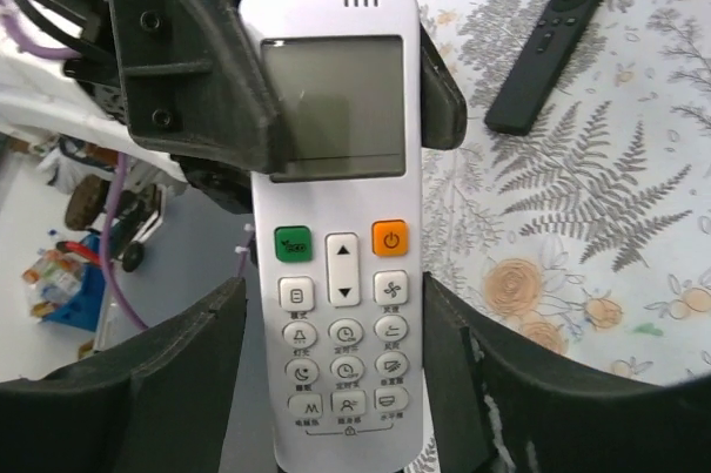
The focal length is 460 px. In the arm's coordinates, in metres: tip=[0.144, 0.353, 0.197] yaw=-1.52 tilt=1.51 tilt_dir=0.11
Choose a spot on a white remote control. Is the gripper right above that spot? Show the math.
White remote control: at (333, 35)
Where the gripper would land: (553, 399)
Error right in the image ≈ 0.047 m, ignoring height (the point only appears left of the landing spot because of the viewpoint)
Error up in the image ≈ 0.035 m
Image right, in the arm's axes = (cos(yaw), sin(yaw)) = (cos(-1.52), sin(-1.52)) = (0.051, -0.999)
Image up, in the arm's axes = (-sin(yaw), cos(yaw)) = (0.999, 0.051)
Move = error right × image right + error up × image up = 0.047 × (0.051, -0.999) + 0.035 × (0.999, 0.051) = (0.037, -0.045) m
Target = tip + move = (0.144, 0.353) + (0.037, -0.045) = (0.181, 0.308) m
Length of the move = √(0.037² + (-0.045)²) = 0.058 m
Lined up (within 0.02 m)? 0.058 ≥ 0.02, so no
